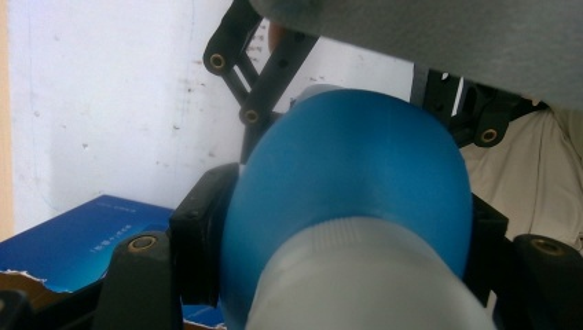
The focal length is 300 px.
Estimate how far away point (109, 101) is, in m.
0.343
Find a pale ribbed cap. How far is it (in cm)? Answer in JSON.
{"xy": [358, 275], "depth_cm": 4.7}
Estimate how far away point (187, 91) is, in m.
0.335
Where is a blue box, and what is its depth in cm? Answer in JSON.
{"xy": [74, 234], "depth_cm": 28.1}
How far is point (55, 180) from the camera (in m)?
0.368
